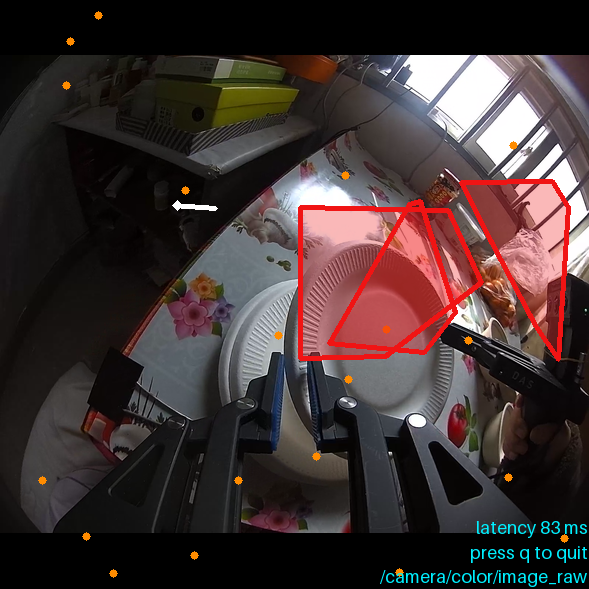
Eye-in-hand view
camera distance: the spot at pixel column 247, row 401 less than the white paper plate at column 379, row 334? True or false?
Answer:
True
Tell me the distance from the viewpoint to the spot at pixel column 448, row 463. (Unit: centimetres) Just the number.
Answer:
4
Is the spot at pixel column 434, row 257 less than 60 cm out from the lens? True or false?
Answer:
True
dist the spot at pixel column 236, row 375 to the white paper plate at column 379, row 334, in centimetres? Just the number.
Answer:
11
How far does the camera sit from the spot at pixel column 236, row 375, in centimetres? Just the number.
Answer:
14
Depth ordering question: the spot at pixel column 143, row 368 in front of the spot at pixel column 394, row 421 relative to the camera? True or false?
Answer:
False
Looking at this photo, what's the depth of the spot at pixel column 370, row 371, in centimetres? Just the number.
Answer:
15
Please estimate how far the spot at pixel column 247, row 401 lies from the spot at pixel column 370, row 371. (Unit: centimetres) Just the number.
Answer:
10
